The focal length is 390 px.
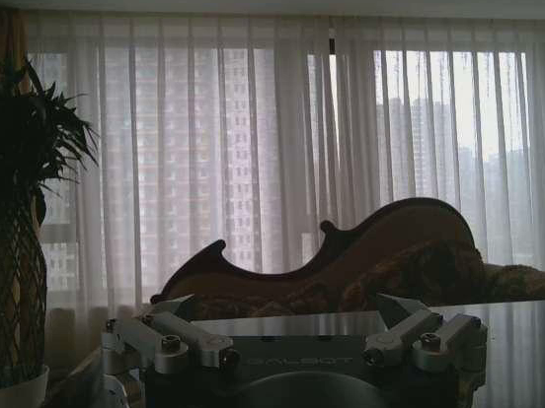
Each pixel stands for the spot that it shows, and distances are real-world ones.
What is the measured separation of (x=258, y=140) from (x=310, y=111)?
1.330 feet

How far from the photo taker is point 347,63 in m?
2.688

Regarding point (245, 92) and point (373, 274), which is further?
point (245, 92)

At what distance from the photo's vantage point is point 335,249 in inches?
78.69

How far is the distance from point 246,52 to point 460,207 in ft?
5.919

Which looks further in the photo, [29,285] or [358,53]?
[358,53]

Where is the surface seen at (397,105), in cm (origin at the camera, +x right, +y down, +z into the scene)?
(86.3, -68.1, 271.2)

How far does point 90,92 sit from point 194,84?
653 mm

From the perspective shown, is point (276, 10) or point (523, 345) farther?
point (276, 10)

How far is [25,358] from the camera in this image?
5.650ft

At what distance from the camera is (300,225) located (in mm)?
2566

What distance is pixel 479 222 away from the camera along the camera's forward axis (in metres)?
2.723

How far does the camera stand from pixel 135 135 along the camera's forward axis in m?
2.456

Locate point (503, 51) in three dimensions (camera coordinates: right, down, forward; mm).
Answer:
(1657, -1098, 2820)

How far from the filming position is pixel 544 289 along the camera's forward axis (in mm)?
1466

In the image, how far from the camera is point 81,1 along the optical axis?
2213mm

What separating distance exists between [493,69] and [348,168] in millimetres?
1302
